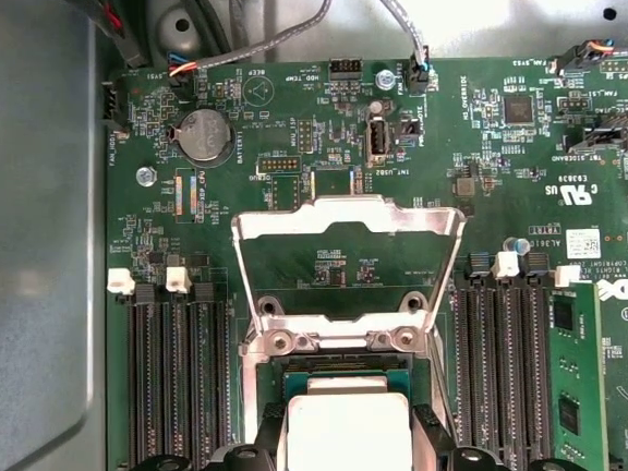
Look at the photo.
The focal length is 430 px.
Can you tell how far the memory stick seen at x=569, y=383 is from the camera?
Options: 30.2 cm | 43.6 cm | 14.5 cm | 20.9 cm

14.5 cm

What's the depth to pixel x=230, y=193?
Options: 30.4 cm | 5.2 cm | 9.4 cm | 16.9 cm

16.9 cm

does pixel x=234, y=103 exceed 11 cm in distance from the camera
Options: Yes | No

Yes

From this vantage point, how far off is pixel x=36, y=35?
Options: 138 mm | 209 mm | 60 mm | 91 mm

138 mm

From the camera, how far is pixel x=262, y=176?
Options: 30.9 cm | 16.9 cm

16.9 cm

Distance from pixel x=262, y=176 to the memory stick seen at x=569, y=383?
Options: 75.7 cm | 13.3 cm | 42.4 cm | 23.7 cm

13.3 cm

